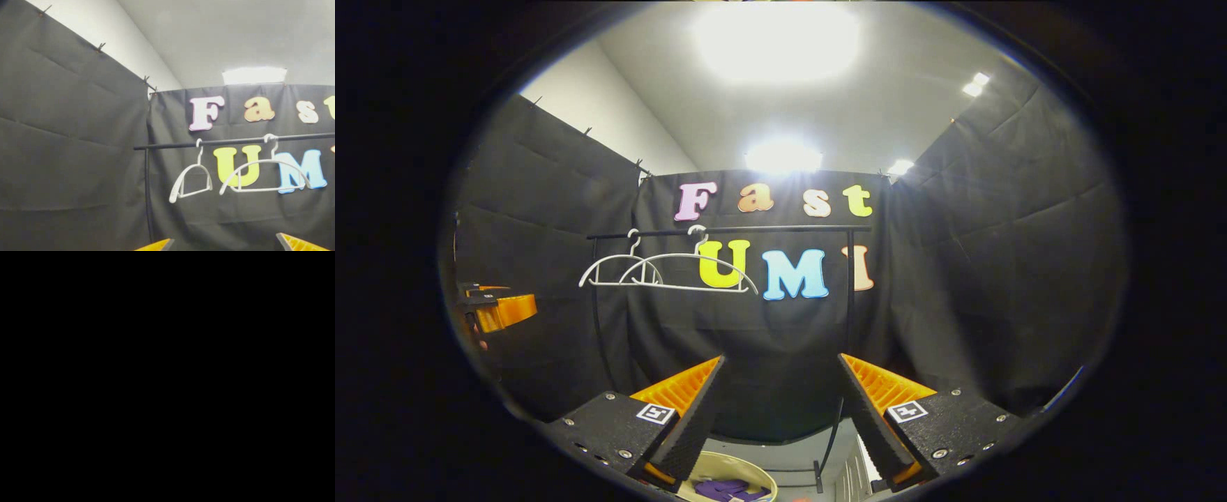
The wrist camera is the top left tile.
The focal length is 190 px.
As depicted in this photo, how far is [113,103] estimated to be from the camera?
1.301m

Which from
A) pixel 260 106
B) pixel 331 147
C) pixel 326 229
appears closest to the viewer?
pixel 326 229

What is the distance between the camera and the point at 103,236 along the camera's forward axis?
0.891 metres

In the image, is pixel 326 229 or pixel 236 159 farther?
pixel 236 159

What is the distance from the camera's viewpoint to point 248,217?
901 millimetres

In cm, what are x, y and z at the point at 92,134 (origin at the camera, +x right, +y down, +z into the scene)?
(-46.2, 5.0, 108.0)

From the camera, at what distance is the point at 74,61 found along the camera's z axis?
3.400 feet

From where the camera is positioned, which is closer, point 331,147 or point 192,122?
point 331,147

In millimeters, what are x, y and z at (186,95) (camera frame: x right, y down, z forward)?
(153, -280, 1544)

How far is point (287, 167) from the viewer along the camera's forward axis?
98.5 centimetres

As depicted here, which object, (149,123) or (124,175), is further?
(149,123)

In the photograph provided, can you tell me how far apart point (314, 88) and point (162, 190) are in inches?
60.35

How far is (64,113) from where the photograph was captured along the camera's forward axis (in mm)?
937

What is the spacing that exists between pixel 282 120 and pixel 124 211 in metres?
1.318

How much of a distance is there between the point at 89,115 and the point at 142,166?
0.592 m

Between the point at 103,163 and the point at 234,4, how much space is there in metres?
2.061

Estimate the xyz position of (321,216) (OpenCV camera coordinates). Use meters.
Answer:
(0.853, 0.595, 0.685)

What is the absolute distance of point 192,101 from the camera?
1.489 m

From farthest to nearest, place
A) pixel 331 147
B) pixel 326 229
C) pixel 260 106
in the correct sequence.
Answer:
pixel 260 106, pixel 331 147, pixel 326 229

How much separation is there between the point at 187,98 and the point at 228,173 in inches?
29.94

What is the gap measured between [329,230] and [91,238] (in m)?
1.390

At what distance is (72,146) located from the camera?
0.935 metres

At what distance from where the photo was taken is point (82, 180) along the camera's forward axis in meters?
0.932
